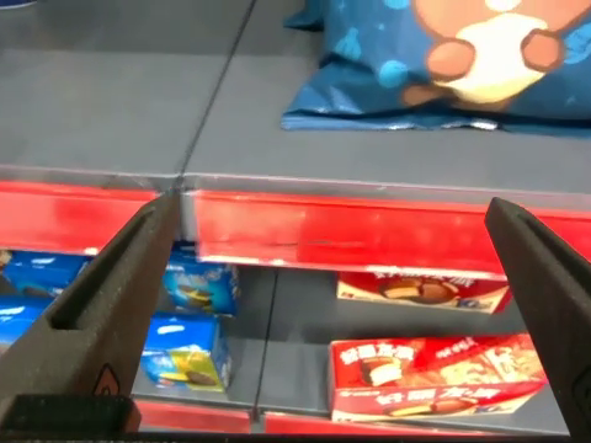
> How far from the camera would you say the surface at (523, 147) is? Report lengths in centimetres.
roughly 22.4 centimetres
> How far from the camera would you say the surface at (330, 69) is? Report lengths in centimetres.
roughly 23.3 centimetres
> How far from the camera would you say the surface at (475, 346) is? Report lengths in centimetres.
roughly 45.2 centimetres
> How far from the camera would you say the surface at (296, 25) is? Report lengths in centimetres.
roughly 32.6 centimetres
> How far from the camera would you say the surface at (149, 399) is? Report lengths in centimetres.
roughly 54.2 centimetres
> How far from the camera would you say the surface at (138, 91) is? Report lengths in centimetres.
roughly 27.7 centimetres
